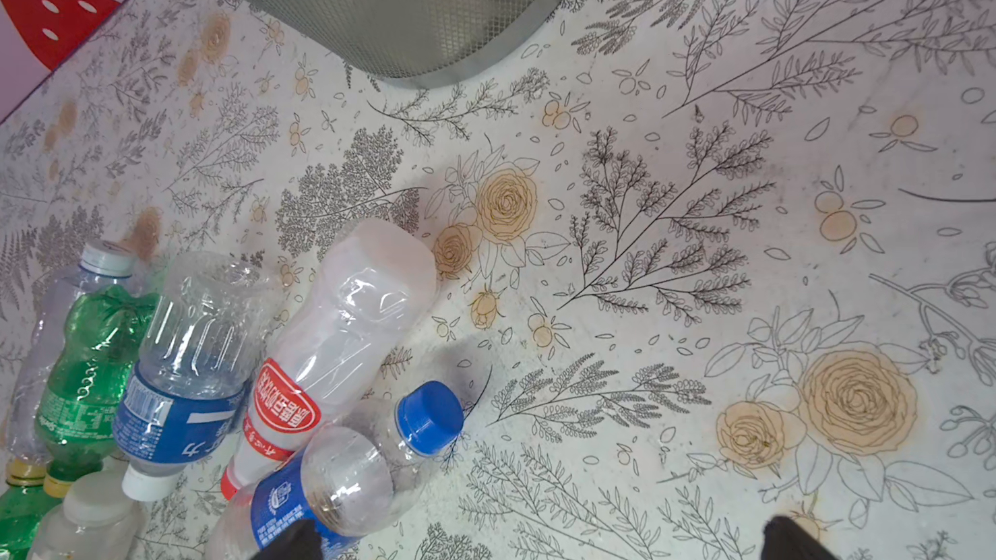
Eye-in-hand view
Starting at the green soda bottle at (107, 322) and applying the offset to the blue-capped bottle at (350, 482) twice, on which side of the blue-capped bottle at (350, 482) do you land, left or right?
right
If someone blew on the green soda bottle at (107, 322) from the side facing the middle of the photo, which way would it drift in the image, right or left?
left
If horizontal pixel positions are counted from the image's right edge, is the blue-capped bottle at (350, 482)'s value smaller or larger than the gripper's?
larger
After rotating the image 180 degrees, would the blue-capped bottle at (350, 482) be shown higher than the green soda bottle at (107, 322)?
yes
